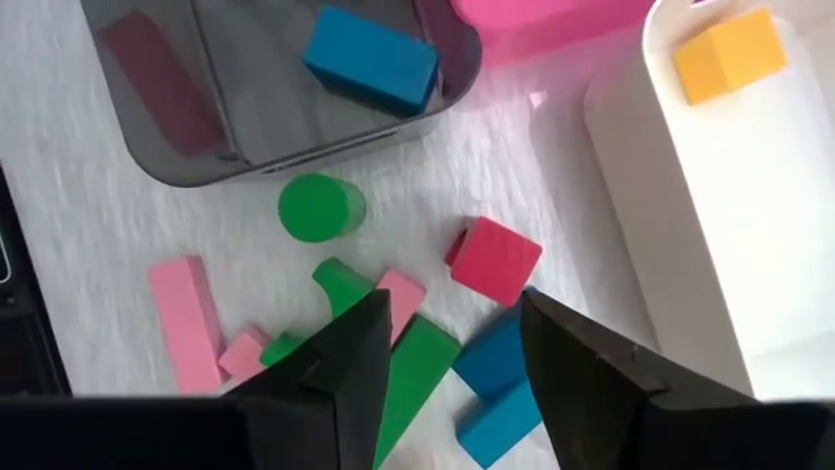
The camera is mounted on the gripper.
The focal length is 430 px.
Getting the red cube seen at (496, 259) to the green cylinder means moving it which way on screen, right or left?
Answer:
Left
Horizontally, is the blue block seen at (372, 59) to the left or right of the gripper in the frame?
Answer:
Left
Considering only up and down in the image, which one takes the gripper away from the blue block seen at (372, 59)?
Answer:
Down
Would going 31 centimeters forward take the gripper's fingertips beyond the blue block seen at (372, 59)?
Answer:
Yes
